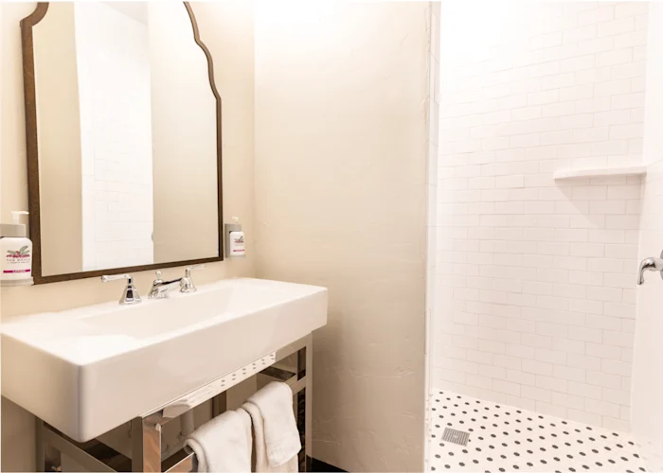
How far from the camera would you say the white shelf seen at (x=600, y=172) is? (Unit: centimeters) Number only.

204.3

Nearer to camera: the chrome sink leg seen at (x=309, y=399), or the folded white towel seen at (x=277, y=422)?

folded white towel

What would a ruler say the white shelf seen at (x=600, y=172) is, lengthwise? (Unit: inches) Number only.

17.2

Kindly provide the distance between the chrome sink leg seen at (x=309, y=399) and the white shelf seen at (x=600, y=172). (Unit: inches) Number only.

65.7

